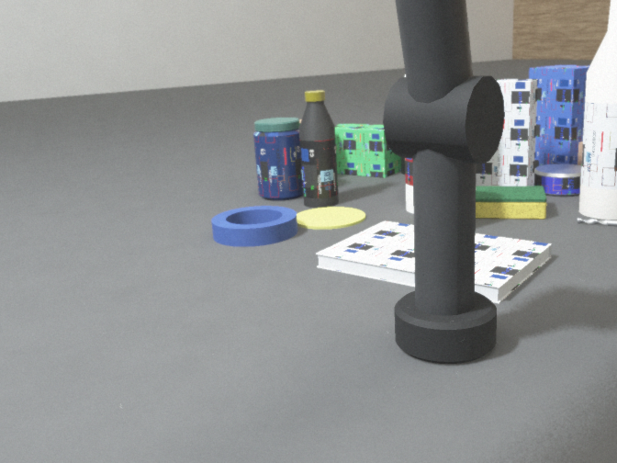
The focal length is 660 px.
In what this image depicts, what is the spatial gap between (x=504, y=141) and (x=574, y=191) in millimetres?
130

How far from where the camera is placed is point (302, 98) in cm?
281.8

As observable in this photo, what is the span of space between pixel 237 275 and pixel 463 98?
369 mm

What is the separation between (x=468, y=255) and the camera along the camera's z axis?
0.503 metres

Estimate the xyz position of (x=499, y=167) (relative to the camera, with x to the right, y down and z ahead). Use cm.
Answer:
(28.5, -9.5, 97.2)

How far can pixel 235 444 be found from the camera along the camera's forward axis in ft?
1.401

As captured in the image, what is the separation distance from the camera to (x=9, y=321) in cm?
65.2

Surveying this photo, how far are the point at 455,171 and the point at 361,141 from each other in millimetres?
719

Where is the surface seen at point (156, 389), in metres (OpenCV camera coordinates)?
(-0.115, 0.120, 0.502)

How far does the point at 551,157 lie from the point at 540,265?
17.94 inches

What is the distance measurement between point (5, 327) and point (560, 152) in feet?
2.826

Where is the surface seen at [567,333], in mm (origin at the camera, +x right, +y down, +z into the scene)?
(218, 85, 546)

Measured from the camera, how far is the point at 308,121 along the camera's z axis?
3.190 feet

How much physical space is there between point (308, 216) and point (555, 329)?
45.4cm

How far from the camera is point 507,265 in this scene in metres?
0.662

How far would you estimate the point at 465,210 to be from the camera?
0.491 metres

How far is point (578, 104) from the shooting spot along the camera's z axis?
104.4 centimetres

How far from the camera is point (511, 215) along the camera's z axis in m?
0.876
